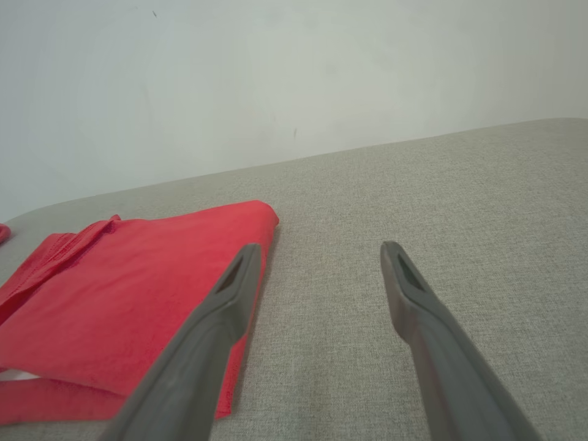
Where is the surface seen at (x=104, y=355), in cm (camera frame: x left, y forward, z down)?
(11.0, 18.0, 7.9)

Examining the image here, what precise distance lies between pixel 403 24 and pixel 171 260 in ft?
1.693

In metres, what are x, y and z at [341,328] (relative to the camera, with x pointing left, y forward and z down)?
(-0.030, 0.183, 0.068)

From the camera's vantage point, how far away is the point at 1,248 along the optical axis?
44.6 centimetres

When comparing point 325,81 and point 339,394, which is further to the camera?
point 325,81

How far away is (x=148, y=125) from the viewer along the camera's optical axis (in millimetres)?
663

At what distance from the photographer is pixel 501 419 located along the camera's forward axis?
0.047m

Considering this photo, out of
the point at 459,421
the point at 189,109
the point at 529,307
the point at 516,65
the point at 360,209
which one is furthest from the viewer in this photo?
the point at 189,109

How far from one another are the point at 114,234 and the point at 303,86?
421 mm

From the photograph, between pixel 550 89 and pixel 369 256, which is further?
pixel 550 89

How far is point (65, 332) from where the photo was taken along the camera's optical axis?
0.197 m

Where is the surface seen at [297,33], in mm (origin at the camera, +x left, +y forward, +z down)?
(-9, 530, -317)

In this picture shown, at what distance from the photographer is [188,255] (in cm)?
23.0

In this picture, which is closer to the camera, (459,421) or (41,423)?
(459,421)

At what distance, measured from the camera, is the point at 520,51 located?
0.473 meters

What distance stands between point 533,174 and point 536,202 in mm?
54

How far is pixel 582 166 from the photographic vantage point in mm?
257

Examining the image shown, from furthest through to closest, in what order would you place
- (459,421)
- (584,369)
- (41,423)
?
(41,423) > (584,369) > (459,421)

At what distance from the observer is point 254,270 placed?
102 millimetres

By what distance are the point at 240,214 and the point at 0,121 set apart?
0.777 metres

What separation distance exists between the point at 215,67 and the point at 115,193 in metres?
0.284

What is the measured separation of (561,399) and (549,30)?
1.955 ft

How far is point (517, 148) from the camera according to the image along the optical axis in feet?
1.047
